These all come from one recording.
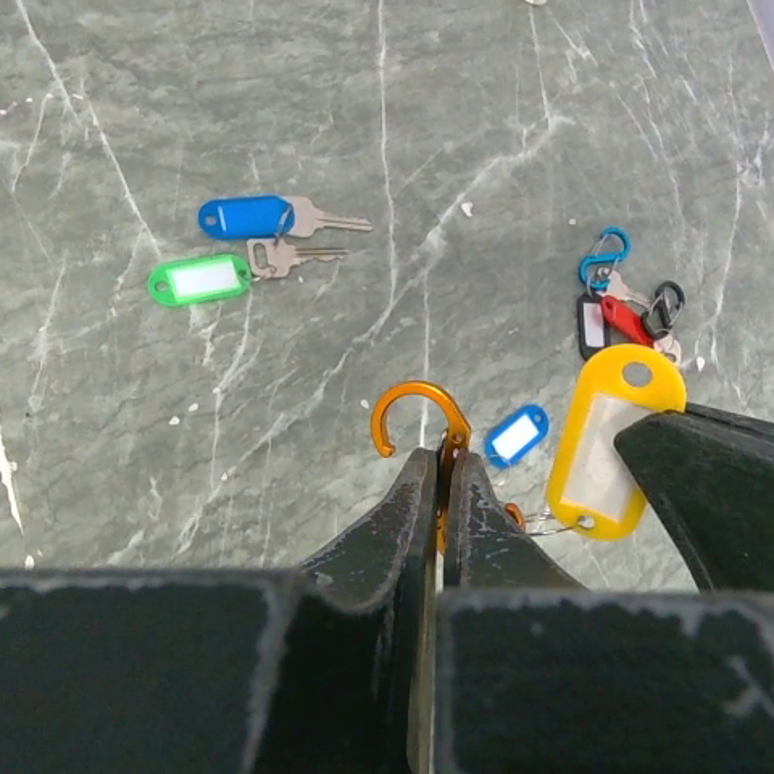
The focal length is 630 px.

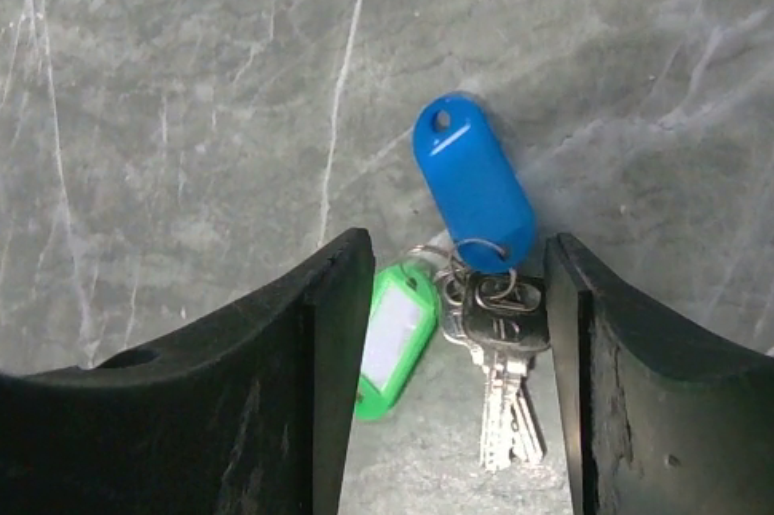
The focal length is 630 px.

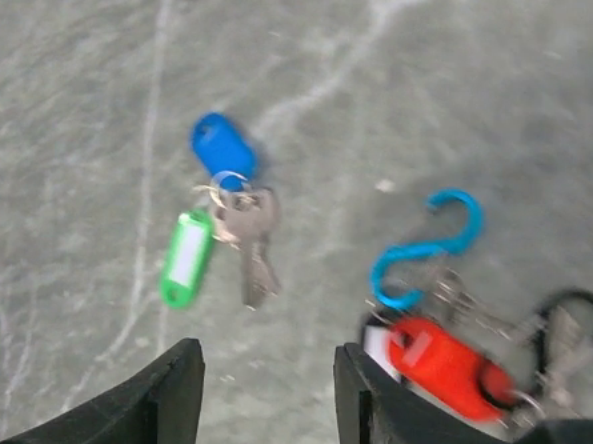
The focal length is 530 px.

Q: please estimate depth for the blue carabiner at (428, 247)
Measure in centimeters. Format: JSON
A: {"result_cm": 19.8}
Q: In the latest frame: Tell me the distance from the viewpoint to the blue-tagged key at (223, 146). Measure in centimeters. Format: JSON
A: {"result_cm": 24.2}
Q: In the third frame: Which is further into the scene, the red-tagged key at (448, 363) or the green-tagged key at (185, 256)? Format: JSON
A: {"result": "green-tagged key"}
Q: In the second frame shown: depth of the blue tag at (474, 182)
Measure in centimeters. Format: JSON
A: {"result_cm": 15.6}
